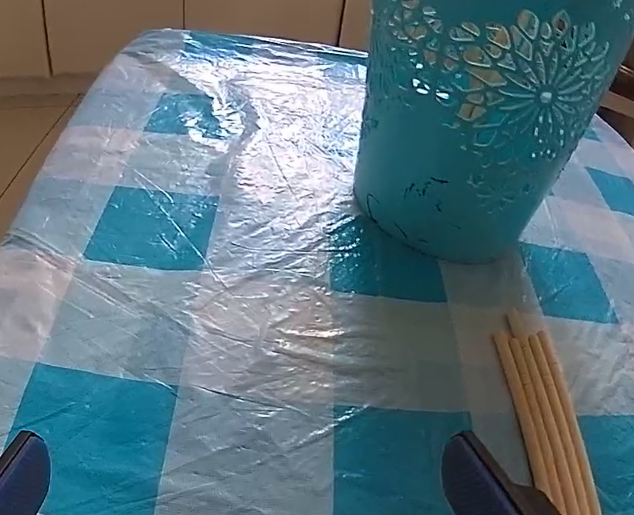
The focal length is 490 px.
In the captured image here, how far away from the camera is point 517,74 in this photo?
0.547 feet

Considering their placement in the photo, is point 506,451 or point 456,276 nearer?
point 506,451

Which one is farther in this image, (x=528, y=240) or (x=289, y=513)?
(x=528, y=240)

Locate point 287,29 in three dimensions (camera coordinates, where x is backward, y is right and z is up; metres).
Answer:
(-1.076, -0.055, 0.544)

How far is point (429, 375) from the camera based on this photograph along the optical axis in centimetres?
18.9

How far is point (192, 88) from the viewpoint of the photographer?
0.33 meters

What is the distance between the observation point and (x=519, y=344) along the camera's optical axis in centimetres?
20.7

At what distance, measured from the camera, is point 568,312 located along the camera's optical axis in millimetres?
232

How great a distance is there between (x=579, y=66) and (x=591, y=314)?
134 millimetres

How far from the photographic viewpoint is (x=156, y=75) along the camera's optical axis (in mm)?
336

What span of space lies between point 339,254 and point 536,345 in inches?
4.05

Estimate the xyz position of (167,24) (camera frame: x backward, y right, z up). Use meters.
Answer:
(-1.051, -0.340, 0.573)

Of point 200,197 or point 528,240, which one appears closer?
point 200,197

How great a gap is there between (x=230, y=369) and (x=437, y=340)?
0.291ft

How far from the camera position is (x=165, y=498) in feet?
0.43

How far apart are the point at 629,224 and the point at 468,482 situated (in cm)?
30.4

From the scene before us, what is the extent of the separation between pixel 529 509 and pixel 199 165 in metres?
0.23

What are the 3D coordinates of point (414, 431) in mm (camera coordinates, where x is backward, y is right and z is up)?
(-168, 37, -62)

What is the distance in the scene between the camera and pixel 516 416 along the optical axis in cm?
18.0

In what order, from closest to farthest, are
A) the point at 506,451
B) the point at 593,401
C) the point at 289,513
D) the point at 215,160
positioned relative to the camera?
the point at 289,513, the point at 506,451, the point at 593,401, the point at 215,160

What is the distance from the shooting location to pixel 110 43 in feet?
3.50

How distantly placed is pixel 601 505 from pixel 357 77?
13.52 inches

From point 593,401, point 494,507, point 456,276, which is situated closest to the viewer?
point 494,507
